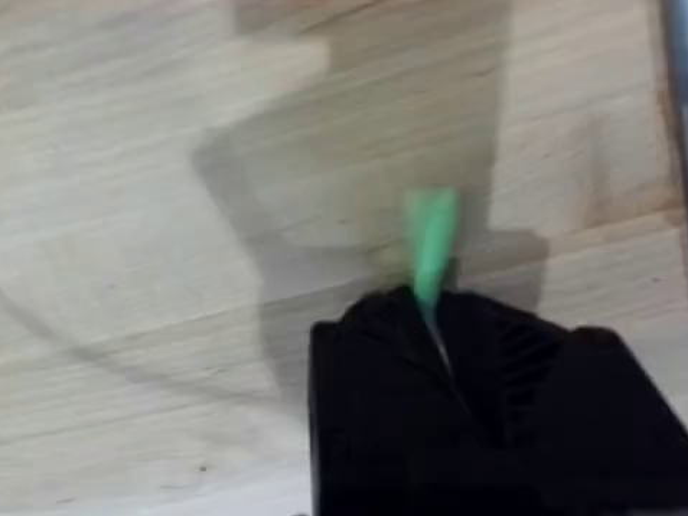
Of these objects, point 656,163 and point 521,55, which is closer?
point 521,55

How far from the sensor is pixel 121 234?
187 millimetres

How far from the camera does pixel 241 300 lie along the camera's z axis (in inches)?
7.96

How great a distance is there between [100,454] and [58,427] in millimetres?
22

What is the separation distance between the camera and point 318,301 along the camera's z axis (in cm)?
20.6

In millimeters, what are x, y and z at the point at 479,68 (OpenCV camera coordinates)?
(44, -62, 177)

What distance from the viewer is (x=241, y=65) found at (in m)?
0.169

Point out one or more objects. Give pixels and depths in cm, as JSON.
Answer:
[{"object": "green pen", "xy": [429, 247], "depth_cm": 20.0}]

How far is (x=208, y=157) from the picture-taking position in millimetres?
179

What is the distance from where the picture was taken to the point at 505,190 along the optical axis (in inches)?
7.69

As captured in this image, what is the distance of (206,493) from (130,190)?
0.146m

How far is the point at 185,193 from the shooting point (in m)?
0.183

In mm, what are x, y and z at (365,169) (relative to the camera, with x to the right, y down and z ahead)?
(7, -31, 187)

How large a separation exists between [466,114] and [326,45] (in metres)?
0.053

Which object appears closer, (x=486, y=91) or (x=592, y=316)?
(x=486, y=91)

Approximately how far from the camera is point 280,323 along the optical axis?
0.683 ft

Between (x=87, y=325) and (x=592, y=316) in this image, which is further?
(x=592, y=316)
